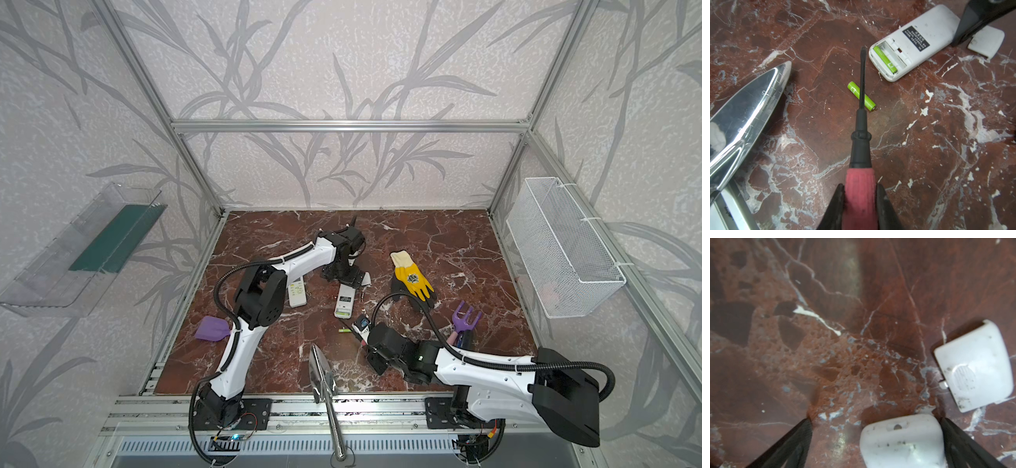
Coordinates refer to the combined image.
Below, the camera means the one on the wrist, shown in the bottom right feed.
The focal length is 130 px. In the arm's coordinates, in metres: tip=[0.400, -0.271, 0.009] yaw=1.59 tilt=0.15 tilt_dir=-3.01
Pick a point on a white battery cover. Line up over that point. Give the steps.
White battery cover: pixel (974, 365)
Going straight down, the gripper lands at: (874, 427)
Offset right in the image ≈ 0.058 m
Offset up in the image ≈ 0.048 m
Image right, in the arm's axes = (cos(yaw), sin(yaw)) = (cos(1.59), sin(1.59)) = (-0.019, 1.000)
Image up, in the arm's axes = (-sin(yaw), cos(yaw)) = (-1.000, -0.019)
Move = offset right × image right + offset up × image up = 0.058 × (-0.019, 1.000) + 0.048 × (-1.000, -0.019) = (-0.049, 0.057) m
New position = tip + move = (0.400, -0.271) + (-0.049, 0.057) = (0.351, -0.214) m
Distance to move = √((-0.049)² + 0.057²) = 0.075 m
Already lined up (within 0.02 m)? 0.075 ≥ 0.02, so no
